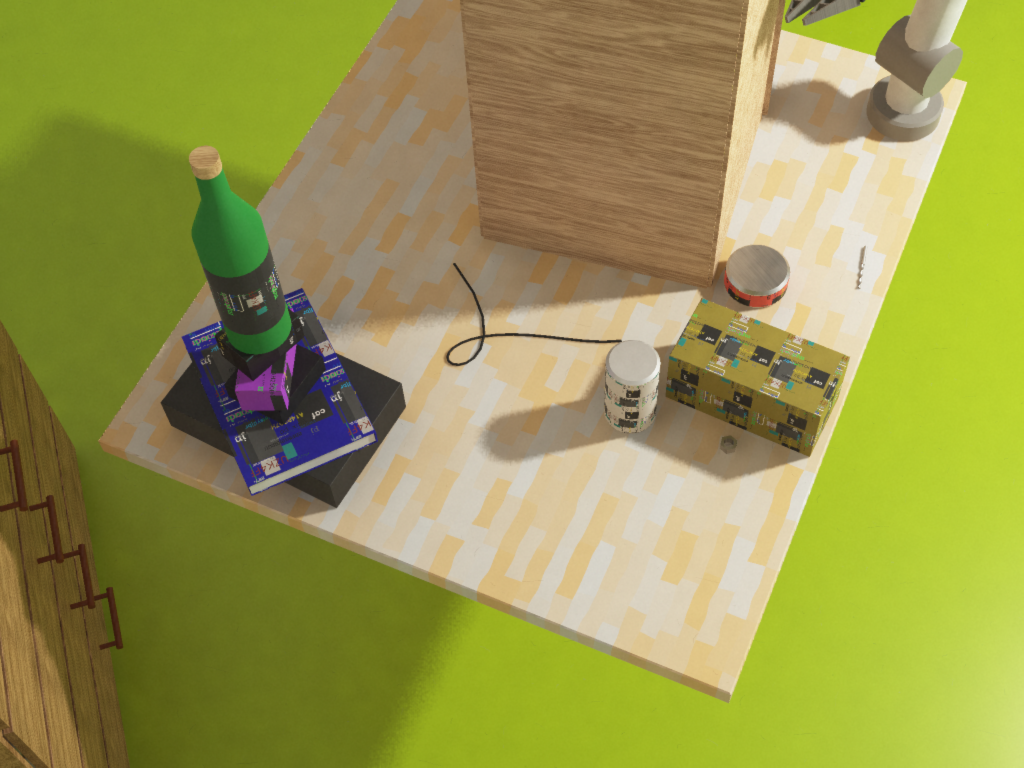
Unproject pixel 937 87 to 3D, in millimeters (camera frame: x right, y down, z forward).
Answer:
(587, -409, 2028)

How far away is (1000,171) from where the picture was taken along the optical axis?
287.4 centimetres

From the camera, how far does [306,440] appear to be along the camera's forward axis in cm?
177.7

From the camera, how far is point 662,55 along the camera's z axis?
164.1 centimetres

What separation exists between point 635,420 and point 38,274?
148.2 cm

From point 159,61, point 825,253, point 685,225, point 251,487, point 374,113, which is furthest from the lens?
point 159,61

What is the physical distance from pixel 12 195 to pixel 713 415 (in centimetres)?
170.0

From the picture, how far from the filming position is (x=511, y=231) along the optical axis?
2.00 metres

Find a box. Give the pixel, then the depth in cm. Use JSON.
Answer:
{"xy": [755, 376], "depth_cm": 178.4}

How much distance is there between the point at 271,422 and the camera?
179.2 cm

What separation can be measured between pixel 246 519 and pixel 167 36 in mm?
1197

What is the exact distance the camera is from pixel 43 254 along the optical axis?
112.33 inches

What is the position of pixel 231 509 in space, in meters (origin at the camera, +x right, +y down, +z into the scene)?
(-0.485, 0.217, 2.541)

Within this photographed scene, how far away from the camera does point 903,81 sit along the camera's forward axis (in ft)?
6.64

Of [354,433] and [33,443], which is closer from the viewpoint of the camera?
[354,433]

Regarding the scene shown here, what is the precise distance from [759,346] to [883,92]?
52.7cm

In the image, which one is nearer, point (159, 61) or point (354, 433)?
point (354, 433)

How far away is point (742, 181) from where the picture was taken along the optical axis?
2.07m
